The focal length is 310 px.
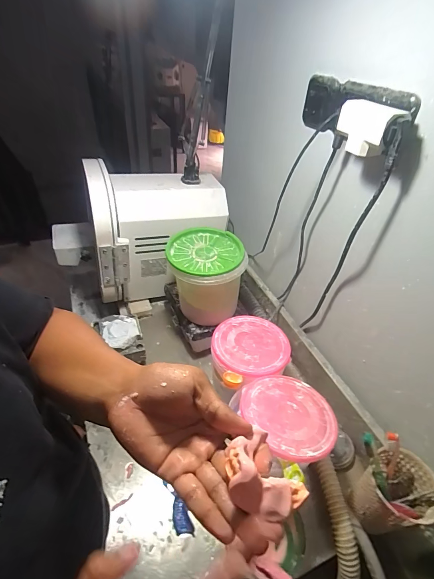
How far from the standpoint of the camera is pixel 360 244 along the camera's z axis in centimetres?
54.7

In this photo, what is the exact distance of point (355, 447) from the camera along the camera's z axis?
2.024 feet

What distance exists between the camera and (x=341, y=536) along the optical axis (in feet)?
1.67

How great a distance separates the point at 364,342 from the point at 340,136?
0.36 meters

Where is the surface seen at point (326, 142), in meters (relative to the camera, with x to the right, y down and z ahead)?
(0.219, -0.293, 0.626)

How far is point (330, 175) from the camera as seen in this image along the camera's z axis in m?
0.56

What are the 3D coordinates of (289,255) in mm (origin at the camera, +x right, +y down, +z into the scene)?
(181, -86, 785)

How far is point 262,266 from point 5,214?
7.023ft

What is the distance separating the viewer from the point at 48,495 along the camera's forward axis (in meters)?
0.32

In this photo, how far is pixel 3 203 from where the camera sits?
2190 mm

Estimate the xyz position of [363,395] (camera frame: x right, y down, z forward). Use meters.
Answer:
(0.295, 0.214, 0.632)

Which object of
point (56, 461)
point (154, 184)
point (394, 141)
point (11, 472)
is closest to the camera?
point (11, 472)

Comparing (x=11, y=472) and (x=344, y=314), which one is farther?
(x=344, y=314)

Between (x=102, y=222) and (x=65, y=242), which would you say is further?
(x=65, y=242)

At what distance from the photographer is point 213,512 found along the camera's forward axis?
23.6cm

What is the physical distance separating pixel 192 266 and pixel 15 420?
42.8 centimetres

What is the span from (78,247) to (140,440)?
2.145 ft

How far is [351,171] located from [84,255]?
2.094ft

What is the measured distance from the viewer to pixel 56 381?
351 millimetres

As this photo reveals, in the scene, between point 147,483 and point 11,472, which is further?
point 147,483

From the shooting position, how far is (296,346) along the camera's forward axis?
74.8 centimetres

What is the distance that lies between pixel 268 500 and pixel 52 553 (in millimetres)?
252

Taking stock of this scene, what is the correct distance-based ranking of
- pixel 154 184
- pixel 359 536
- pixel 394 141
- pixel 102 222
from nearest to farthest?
pixel 394 141 < pixel 359 536 < pixel 102 222 < pixel 154 184
